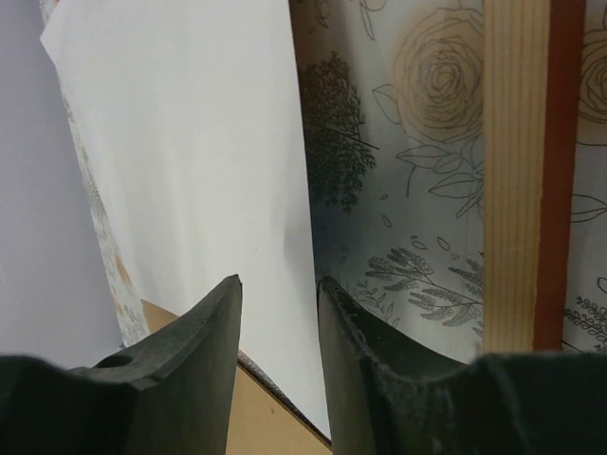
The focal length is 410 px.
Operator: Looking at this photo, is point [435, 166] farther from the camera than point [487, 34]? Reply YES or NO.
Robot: YES
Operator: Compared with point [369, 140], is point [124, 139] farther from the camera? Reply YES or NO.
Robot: YES
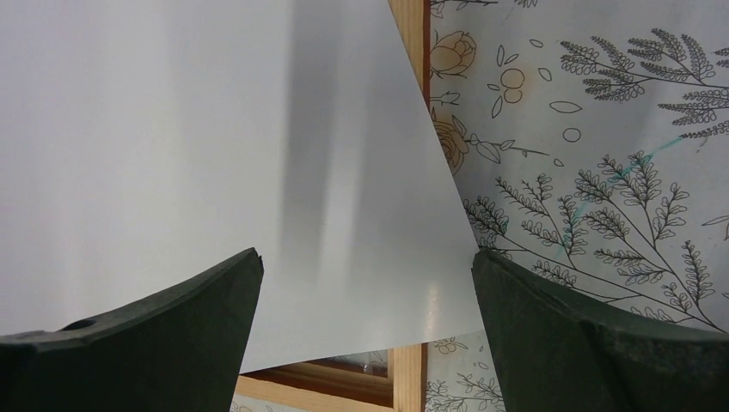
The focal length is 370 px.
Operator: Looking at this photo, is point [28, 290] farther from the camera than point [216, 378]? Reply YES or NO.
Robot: YES
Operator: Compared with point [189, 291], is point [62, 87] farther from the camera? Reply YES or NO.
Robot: YES
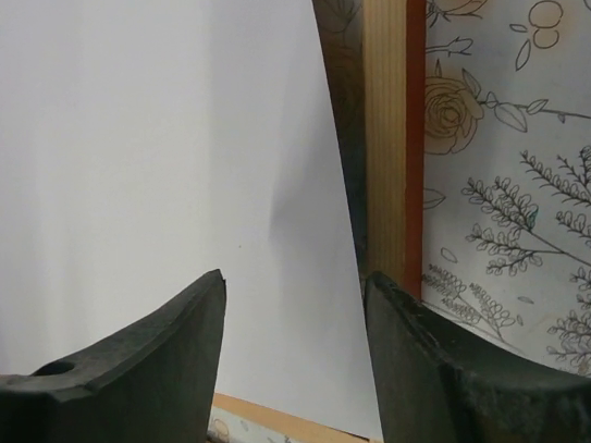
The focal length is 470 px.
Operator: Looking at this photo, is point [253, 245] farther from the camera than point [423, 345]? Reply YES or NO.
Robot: YES
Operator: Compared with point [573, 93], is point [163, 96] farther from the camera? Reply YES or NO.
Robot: YES
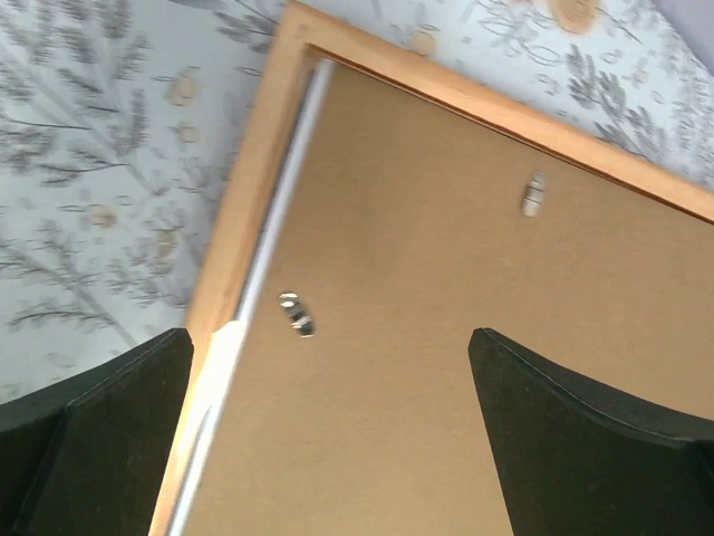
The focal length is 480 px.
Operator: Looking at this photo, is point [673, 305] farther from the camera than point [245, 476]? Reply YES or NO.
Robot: YES
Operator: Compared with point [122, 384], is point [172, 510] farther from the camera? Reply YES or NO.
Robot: YES
